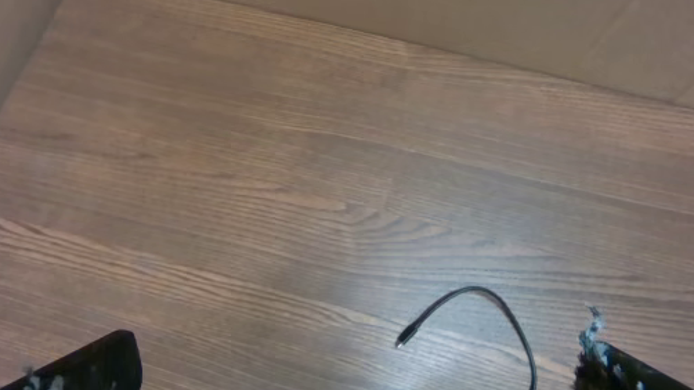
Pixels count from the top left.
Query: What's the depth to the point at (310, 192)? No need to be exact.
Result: 0.56 metres
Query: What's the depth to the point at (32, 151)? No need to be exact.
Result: 0.59 metres
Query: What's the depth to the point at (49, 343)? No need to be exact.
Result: 0.51 metres
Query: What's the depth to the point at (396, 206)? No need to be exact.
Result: 0.56 metres
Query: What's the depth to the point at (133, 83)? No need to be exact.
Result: 0.62 metres
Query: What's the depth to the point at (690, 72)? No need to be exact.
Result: 0.55 metres
